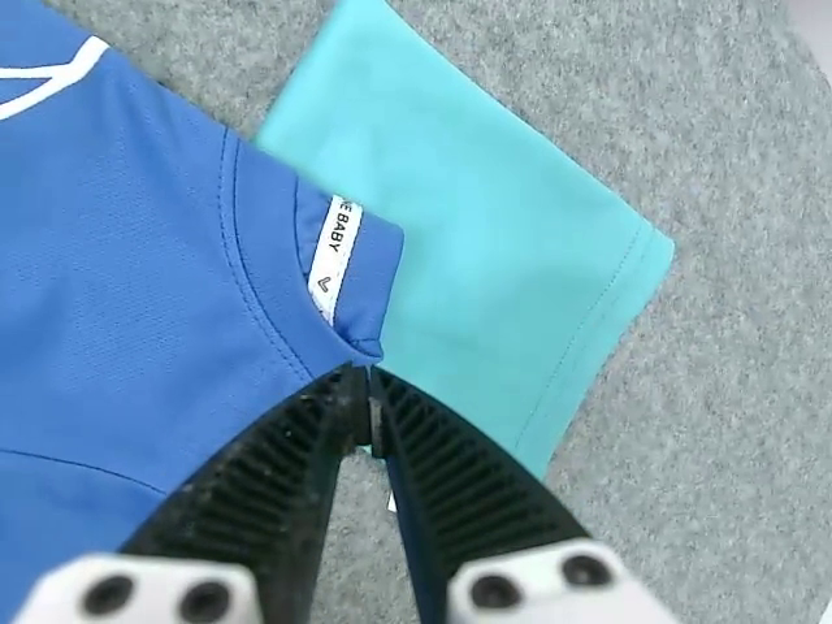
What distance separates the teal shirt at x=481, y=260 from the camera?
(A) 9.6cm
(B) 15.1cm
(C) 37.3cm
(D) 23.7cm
D

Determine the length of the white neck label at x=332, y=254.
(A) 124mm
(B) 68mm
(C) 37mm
C

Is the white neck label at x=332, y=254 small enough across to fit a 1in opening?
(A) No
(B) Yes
B

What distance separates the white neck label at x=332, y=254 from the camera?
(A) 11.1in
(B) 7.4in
B

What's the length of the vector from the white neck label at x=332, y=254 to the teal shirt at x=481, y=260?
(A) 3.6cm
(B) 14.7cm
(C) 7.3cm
C

